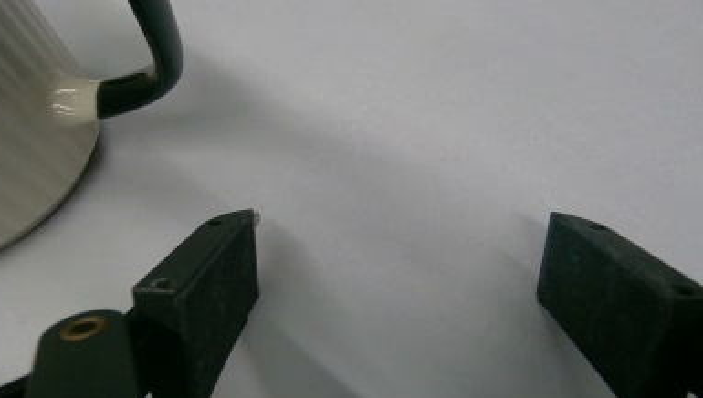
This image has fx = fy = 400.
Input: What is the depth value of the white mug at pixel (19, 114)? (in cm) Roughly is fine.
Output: 9 centimeters
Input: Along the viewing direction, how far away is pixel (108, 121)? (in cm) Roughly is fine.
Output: 13 centimeters
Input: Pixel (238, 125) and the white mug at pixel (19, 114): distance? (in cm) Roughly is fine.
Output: 6 centimeters
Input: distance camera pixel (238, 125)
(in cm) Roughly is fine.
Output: 13 centimeters
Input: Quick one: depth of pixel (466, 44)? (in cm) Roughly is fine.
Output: 15 centimeters
